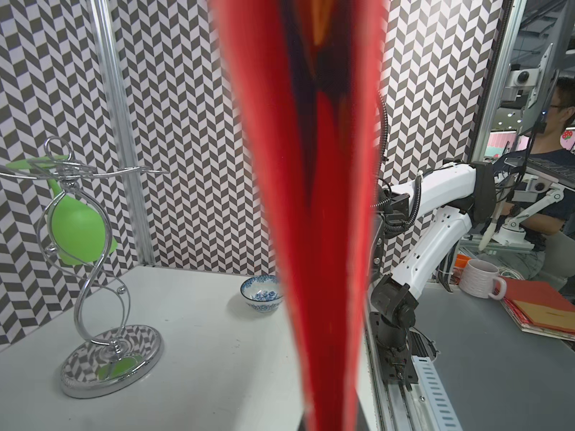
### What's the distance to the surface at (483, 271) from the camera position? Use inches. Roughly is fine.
27 inches.

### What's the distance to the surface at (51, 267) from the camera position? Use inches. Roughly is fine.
25 inches.

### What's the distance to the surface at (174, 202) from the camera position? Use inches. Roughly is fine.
33 inches.

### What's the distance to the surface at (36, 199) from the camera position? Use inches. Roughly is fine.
23 inches.

